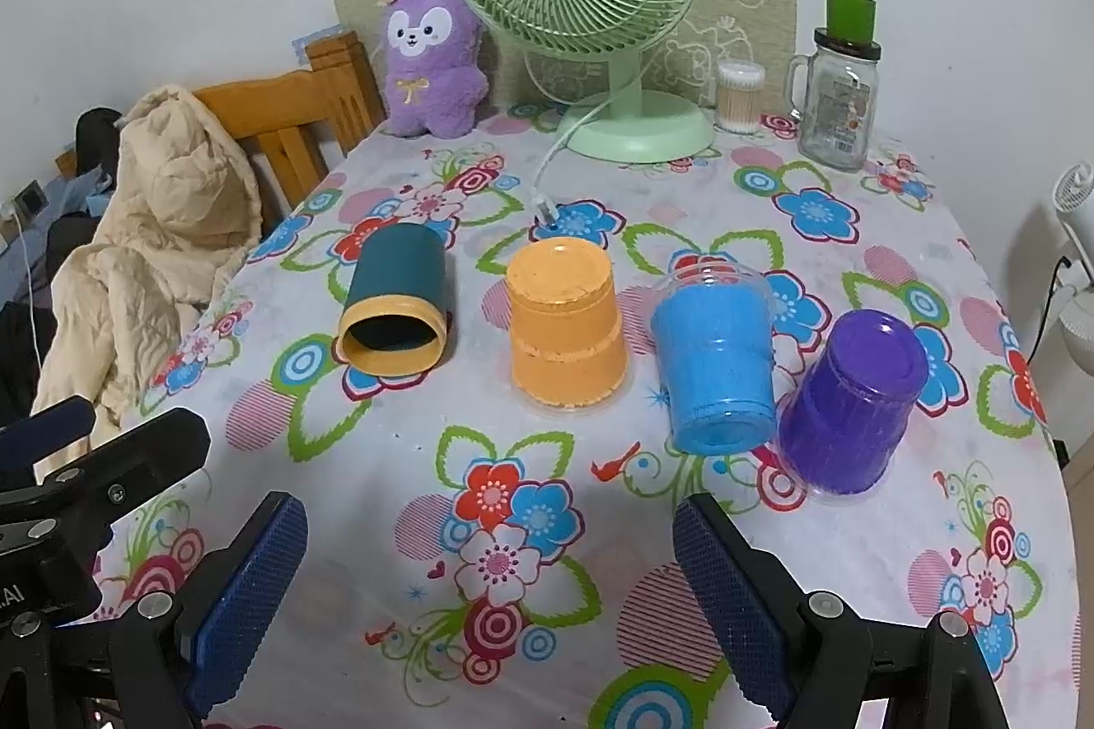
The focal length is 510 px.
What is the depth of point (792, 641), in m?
0.062
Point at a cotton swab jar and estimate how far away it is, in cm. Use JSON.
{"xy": [740, 95], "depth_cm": 45.0}
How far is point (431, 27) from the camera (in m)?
0.498
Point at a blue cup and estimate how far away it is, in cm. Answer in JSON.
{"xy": [720, 369], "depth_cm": 22.2}
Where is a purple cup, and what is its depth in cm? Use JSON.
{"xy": [851, 407], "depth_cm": 17.8}
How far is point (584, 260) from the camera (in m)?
0.248
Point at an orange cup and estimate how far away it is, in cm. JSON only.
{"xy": [566, 324], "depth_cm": 24.4}
